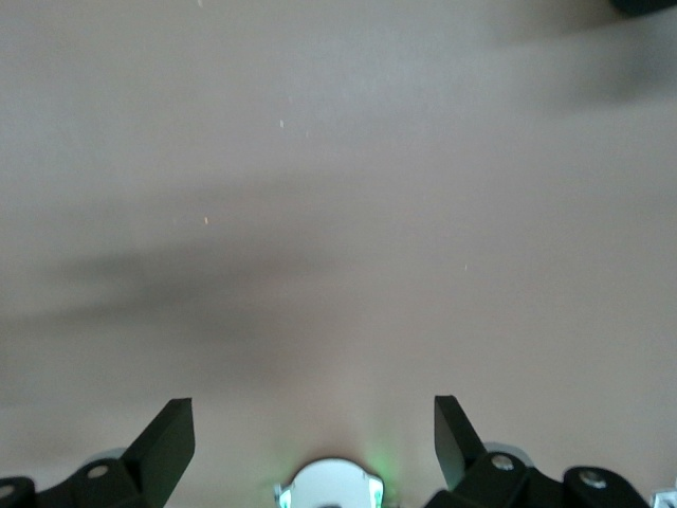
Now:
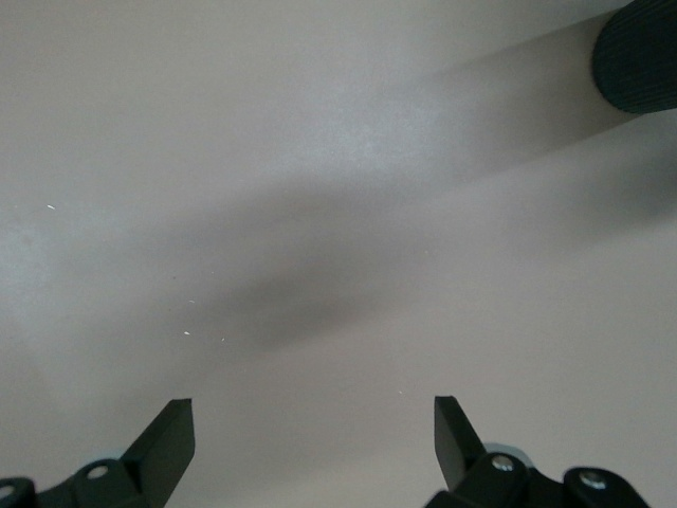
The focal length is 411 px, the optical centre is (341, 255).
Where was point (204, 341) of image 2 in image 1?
[294, 131]
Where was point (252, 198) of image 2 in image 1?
[352, 25]
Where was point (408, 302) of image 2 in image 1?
[445, 128]
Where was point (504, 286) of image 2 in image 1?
[512, 129]
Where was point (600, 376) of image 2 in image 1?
[561, 210]
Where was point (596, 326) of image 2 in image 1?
[566, 172]
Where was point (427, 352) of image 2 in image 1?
[450, 170]
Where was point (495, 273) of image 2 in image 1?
[508, 119]
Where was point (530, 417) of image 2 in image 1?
[508, 233]
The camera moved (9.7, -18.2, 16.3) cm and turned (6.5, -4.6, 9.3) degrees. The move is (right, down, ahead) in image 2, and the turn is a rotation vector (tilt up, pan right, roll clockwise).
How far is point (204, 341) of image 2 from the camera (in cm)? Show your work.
Same point in image 1: (294, 131)
Lens distortion: small
Corrected for the turn = (294, 131) rotated by (-6.5, 4.6, -9.3) degrees = (313, 187)
Disparity in y = 187 - 341 = -154 px
Pixels from centre = 187 - 255 = -68 px
Depth = (focal length × move down - pixels from centre × move ahead) / disparity = (411 × (-18.2) - (-68) × 16.3) / (-154) = (-7480.2 - (-1108.4)) / (-154) = -6371.8 / (-154) = 41.4 cm
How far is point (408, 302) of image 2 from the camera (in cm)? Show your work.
Same point in image 1: (445, 128)
Lens distortion: small
Corrected for the turn = (445, 128) rotated by (-6.5, 4.6, -9.3) degrees = (459, 158)
Disparity in y = 158 - 302 = -144 px
Pixels from centre = 158 - 255 = -97 px
Depth = (focal length × move down - pixels from centre × move ahead) / disparity = (411 × (-18.2) - (-97) × 16.3) / (-144) = (-7480.2 - (-1581.1)) / (-144) = -5899.1 / (-144) = 41.0 cm
